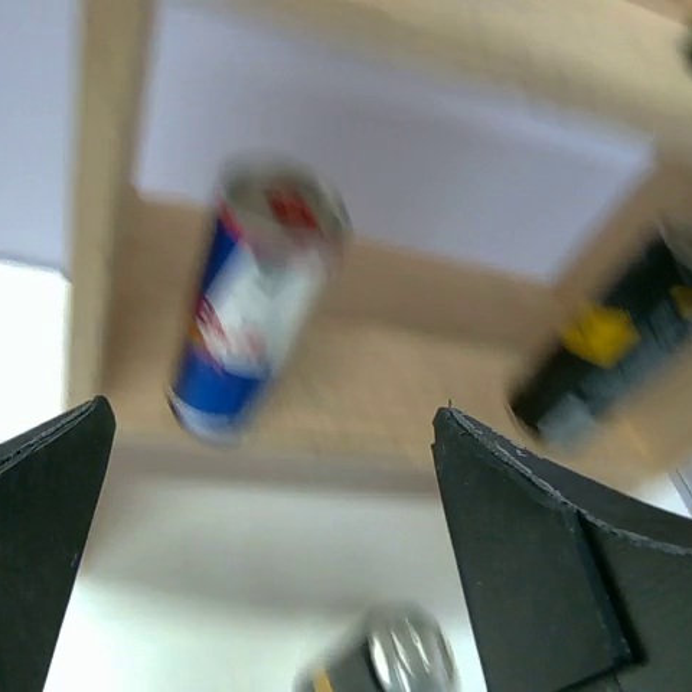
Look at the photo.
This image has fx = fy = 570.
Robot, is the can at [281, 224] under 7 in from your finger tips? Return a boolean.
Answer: True
